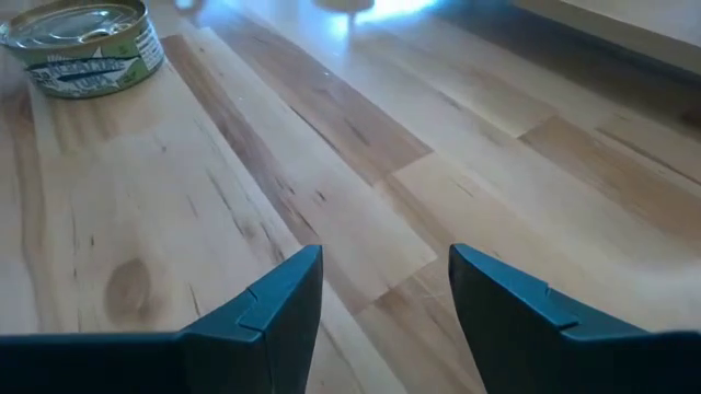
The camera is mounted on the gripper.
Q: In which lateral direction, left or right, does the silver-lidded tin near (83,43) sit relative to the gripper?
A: left
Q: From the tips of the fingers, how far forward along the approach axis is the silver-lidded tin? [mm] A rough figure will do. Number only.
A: 132
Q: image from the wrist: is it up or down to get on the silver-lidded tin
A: up
